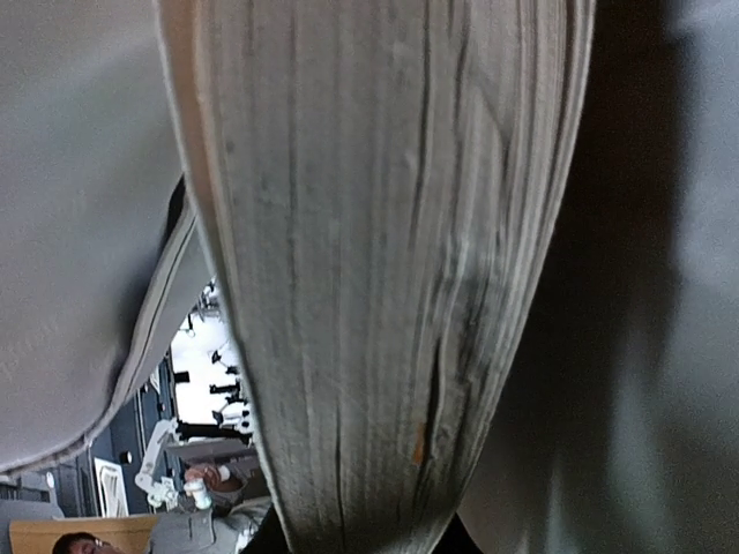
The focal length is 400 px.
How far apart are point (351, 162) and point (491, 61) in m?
0.020

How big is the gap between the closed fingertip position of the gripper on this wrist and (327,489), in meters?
0.048

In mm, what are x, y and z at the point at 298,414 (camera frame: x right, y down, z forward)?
(-8, 17, 48)

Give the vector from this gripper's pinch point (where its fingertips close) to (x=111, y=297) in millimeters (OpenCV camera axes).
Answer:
(-94, -44, 36)

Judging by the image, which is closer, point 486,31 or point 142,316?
point 486,31

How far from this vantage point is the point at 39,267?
0.098m

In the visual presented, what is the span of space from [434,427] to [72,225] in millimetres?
122

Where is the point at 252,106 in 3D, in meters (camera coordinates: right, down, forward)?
(-0.011, -0.018, 0.038)

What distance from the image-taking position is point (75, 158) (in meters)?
0.096

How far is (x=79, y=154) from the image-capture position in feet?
0.314

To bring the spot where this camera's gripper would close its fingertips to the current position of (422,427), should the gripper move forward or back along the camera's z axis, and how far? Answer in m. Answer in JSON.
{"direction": "back", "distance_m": 0.044}

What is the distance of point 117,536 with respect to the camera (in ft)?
5.606

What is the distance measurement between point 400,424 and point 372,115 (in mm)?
37

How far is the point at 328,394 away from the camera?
0.047 metres

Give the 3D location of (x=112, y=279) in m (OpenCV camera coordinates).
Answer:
(-0.091, 0.001, 0.127)

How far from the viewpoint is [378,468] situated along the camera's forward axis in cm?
5.0

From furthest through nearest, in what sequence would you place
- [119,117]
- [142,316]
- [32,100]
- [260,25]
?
[142,316], [119,117], [32,100], [260,25]

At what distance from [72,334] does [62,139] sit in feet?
0.231

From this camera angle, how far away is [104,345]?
136 mm

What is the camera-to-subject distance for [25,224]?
90mm

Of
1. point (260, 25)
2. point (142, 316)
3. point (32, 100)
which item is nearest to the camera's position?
point (260, 25)

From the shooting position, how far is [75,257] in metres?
0.109

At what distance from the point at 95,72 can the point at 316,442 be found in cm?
11.4

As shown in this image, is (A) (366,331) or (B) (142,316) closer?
(A) (366,331)

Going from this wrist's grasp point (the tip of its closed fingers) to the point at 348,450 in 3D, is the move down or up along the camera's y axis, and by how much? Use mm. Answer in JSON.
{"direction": "up", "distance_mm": 29}

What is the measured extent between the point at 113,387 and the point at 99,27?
0.144m

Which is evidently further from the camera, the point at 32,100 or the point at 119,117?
the point at 119,117
